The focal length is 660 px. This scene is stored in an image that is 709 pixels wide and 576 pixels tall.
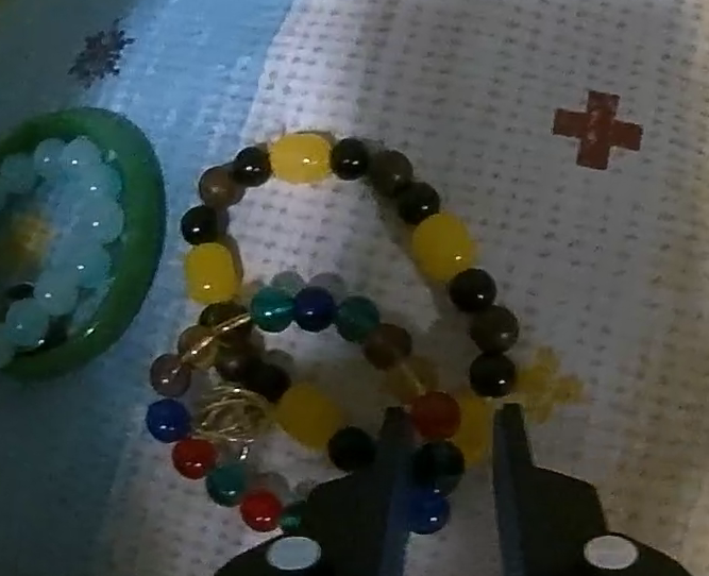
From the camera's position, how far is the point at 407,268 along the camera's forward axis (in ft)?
0.460

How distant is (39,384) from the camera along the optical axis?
0.154m

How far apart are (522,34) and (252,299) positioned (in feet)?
0.292

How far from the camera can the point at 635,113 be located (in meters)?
0.136

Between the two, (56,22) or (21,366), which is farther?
(56,22)

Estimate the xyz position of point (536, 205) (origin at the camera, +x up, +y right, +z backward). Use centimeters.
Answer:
(1.8, 3.9, -13.7)

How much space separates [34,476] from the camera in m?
0.149

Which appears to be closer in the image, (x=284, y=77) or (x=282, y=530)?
(x=282, y=530)

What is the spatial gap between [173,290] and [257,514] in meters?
0.055

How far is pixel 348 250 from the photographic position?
0.143 m

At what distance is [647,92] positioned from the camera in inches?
5.39

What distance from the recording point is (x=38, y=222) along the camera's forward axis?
0.540ft

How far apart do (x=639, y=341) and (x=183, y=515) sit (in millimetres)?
107

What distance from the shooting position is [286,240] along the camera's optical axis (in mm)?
147

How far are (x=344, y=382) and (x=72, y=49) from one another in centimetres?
13.1

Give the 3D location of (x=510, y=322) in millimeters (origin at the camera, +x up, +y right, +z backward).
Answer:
(-7, 32, -131)
